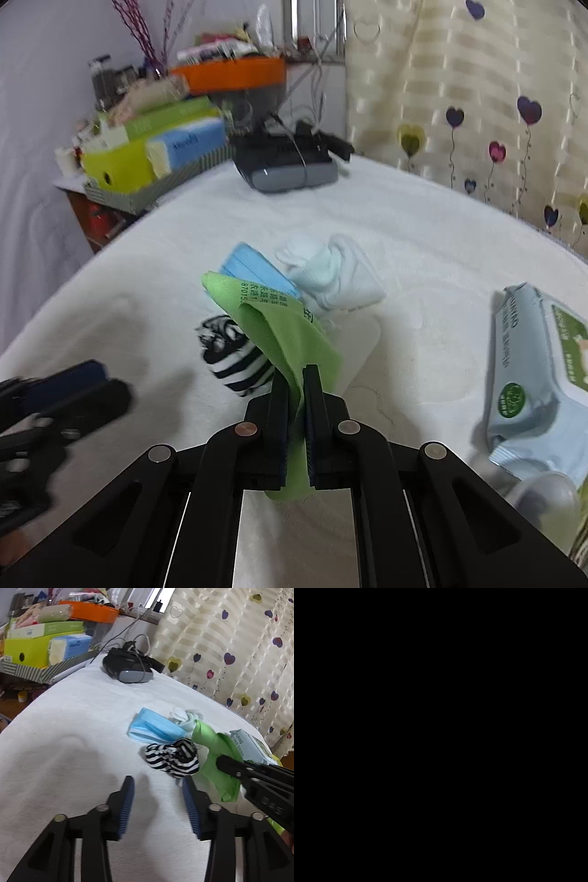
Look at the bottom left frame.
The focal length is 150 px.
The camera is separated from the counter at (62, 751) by 6.6 inches.
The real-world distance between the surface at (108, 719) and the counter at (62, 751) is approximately 3.9 inches.
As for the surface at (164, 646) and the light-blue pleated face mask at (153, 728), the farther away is the surface at (164, 646).
